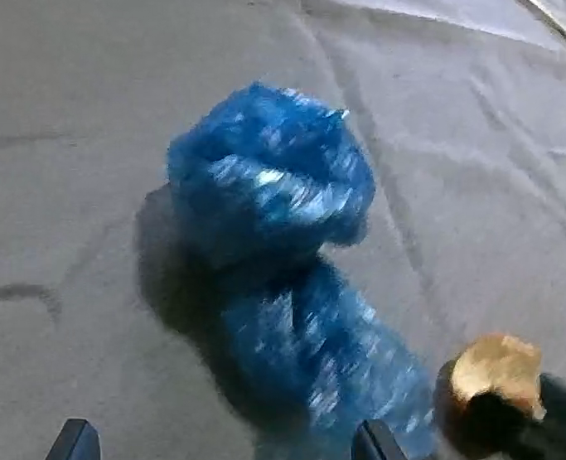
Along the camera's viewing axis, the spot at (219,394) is 17.1 cm out.
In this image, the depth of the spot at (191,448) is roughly 15.8 cm.
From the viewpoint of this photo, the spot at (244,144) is 15.1 cm away.
